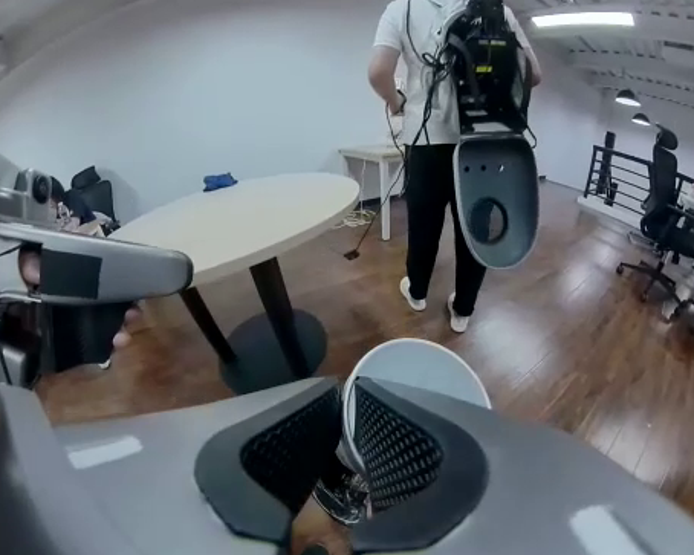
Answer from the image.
closer: the spot at (291,338) or the spot at (353,158): The spot at (291,338)
depth of the spot at (317,69): 5.2 ft
lens-to-spot at (168,329) distance: 4.0 ft
range to the spot at (213,80): 4.5 ft
the spot at (382,274) camera depth: 4.8 ft
